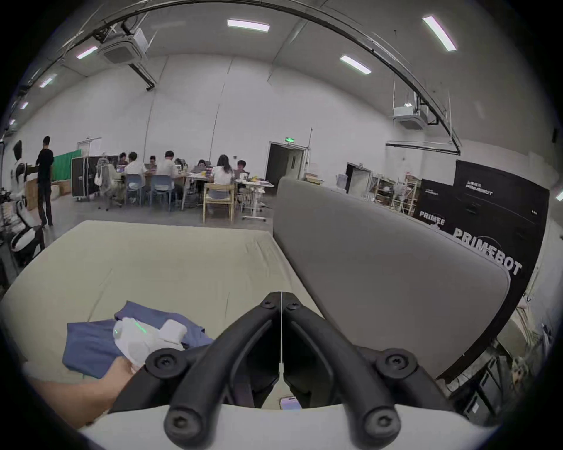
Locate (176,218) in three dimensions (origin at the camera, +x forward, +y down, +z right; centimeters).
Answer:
(272.9, -12.6, -195.6)

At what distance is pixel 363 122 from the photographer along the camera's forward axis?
6.532m

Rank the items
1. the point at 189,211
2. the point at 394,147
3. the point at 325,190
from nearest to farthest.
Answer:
the point at 325,190
the point at 189,211
the point at 394,147

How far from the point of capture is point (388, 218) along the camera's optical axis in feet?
1.327

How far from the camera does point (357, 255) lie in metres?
0.501

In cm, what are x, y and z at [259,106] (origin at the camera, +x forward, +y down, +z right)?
(508.4, -435.6, -79.7)

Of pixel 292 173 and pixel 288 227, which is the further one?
pixel 292 173

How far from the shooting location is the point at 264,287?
2.562 ft

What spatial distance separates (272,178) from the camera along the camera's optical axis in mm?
7189

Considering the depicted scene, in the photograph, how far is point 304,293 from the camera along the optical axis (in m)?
0.774

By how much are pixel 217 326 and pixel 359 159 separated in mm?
8607

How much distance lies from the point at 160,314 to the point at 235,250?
64.8cm

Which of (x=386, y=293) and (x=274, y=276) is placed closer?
(x=386, y=293)

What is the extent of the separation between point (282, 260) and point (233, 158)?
540.4 centimetres

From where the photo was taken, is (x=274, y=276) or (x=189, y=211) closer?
(x=274, y=276)

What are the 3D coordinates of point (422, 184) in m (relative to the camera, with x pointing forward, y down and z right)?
(1.736, -0.571, 1.962)

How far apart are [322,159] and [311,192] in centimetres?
655.6

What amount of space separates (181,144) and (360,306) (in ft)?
20.967

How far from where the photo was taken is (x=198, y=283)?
0.699 metres

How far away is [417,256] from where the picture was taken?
0.302 m

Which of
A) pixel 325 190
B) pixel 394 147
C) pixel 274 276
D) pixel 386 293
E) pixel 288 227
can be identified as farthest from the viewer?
pixel 394 147

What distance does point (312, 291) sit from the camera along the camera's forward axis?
2.463 ft

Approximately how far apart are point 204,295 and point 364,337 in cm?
64.8
